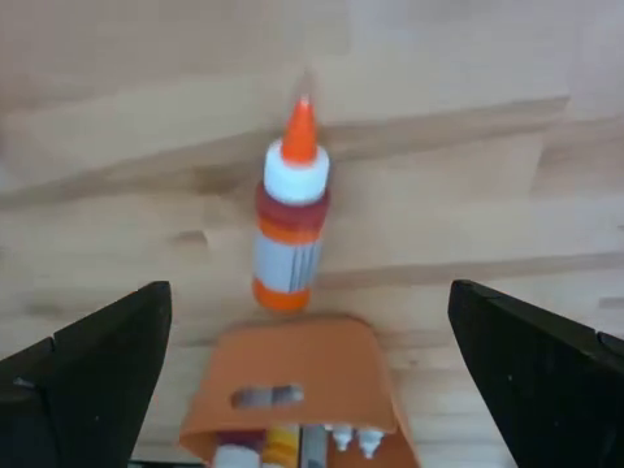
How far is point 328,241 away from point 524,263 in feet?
0.370

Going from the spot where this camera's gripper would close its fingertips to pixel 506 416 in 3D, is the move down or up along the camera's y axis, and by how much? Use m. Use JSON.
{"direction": "down", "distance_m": 0.021}

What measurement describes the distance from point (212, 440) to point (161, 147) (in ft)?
0.663

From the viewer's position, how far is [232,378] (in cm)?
26.6

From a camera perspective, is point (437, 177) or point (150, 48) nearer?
point (150, 48)

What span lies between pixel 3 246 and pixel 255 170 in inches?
7.46

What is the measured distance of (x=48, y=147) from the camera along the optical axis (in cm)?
20.7

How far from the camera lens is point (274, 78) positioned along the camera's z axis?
0.176 meters

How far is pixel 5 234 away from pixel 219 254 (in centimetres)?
14.0

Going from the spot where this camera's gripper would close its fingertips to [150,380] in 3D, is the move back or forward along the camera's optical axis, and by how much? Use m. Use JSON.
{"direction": "back", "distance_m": 0.020}

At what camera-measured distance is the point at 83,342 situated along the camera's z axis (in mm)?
69

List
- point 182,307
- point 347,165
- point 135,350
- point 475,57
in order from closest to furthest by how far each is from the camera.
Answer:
1. point 135,350
2. point 475,57
3. point 347,165
4. point 182,307

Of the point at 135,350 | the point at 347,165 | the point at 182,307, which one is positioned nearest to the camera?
the point at 135,350

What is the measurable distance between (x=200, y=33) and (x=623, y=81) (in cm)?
16.6

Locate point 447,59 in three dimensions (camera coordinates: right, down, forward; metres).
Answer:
(0.053, -0.068, 0.168)

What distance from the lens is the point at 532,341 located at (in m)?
0.085

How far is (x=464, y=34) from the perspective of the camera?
0.528ft

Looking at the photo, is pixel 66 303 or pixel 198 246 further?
pixel 66 303

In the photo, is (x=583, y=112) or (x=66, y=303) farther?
(x=66, y=303)

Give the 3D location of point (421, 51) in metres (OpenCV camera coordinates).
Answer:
(0.042, -0.071, 0.166)

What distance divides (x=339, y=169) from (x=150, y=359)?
0.142m

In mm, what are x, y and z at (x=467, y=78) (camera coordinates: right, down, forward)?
(62, -62, 173)

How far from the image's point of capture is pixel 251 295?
28.8 cm

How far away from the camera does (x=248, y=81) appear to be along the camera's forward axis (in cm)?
17.7

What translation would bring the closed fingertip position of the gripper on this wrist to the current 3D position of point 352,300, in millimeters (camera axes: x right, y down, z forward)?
(24, 26, 176)

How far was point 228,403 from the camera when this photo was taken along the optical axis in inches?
9.97

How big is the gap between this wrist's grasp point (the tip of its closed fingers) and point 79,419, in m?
0.061
